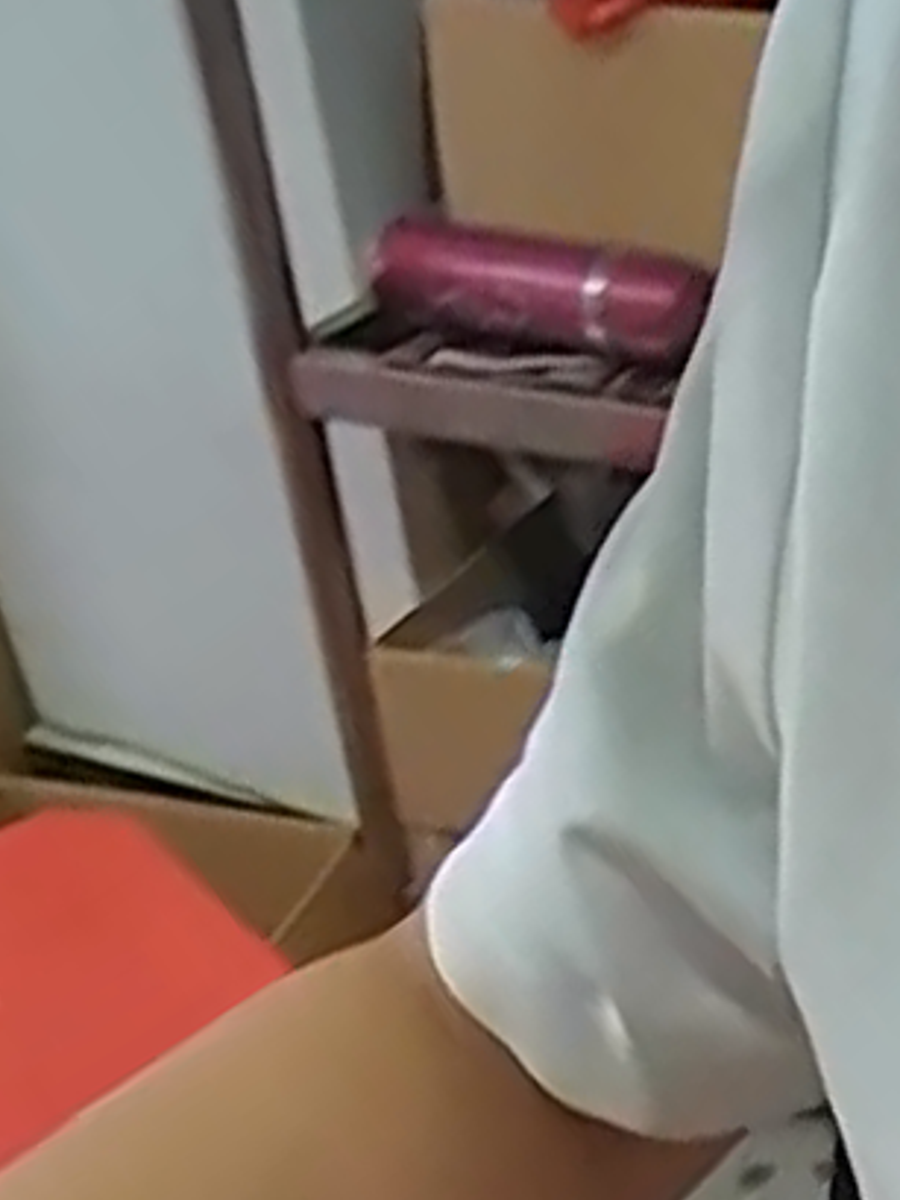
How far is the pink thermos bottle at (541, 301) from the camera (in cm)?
108.3
